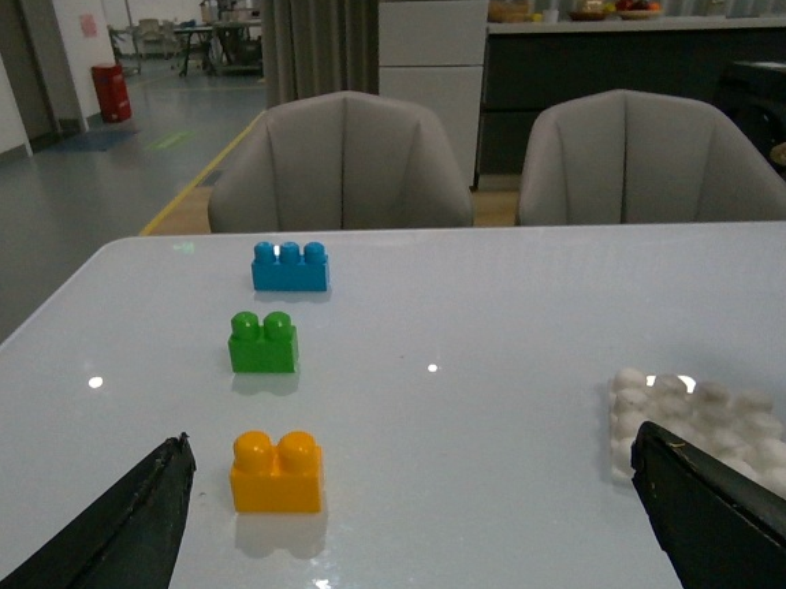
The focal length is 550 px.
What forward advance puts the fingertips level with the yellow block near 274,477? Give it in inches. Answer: Roughly 7.7 inches
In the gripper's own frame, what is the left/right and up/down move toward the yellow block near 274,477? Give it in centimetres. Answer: Left by 6.0 centimetres, down by 22.0 centimetres
